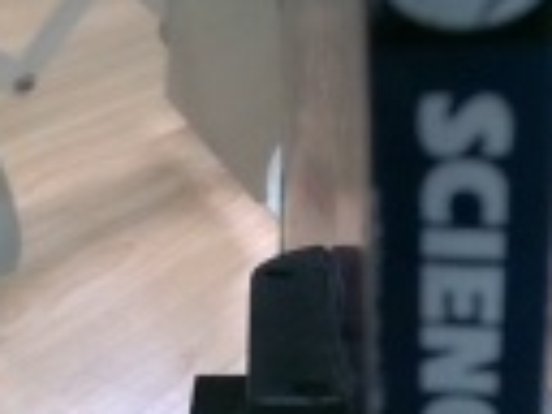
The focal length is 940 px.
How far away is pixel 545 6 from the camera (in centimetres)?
4.2

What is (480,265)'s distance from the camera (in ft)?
0.151

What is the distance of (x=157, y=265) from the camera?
389 millimetres

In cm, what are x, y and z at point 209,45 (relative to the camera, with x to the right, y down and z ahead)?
(-2.6, -6.3, 37.3)

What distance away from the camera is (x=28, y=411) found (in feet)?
1.104

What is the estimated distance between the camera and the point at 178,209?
410 millimetres

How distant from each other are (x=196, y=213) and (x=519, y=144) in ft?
1.212

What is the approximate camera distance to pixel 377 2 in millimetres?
42

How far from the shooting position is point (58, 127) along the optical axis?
0.429 meters

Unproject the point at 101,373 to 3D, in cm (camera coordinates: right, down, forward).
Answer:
(-6.6, 6.3, 35.2)

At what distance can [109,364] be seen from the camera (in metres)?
0.355

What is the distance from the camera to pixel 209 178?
0.424 metres

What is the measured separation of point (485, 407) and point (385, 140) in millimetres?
16

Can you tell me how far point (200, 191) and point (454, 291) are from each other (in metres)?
0.374

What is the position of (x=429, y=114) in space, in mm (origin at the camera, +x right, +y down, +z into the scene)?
(7, -4, 44)
